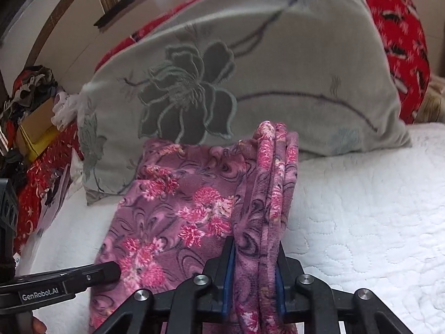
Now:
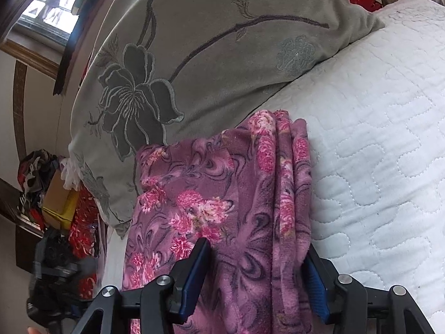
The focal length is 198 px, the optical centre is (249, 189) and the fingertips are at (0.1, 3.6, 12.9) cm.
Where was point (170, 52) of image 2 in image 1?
[253, 77]
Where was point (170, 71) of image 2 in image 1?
[243, 92]
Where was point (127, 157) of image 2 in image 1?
[147, 136]
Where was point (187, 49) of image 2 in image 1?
[269, 85]
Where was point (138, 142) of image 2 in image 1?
[168, 132]
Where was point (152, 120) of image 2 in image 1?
[198, 122]
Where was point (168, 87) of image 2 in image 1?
[232, 104]
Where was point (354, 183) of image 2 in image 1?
[355, 255]
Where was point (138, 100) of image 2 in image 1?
[196, 96]
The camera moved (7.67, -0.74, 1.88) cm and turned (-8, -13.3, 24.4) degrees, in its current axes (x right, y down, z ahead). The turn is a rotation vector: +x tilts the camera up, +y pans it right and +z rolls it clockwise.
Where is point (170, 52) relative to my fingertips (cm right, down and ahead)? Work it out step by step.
Same point in image 1: (253, 77)
Lens distortion: too large to triangulate
Depth ≈ 16.6 cm
Right of the camera ≈ -8.7 cm
Down from the camera ≈ -15.0 cm
Offset = (right, down, depth) - fingertips = (-8.7, -15.0, 16.6) - (0.1, 3.6, 12.9) = (-8.8, -18.6, 3.7) cm
Between the fingers? no
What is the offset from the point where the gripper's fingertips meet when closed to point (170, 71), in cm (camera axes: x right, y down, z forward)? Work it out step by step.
Same point in image 1: (243, 92)
Lens distortion: too large to triangulate
Depth ≈ 18.1 cm
Right of the camera ≈ -8.9 cm
Down from the camera ≈ -13.3 cm
Offset = (right, down, depth) - fingertips = (-8.9, -13.3, 18.1) - (0.1, 3.6, 12.9) = (-9.0, -16.9, 5.2) cm
Between the fingers? no
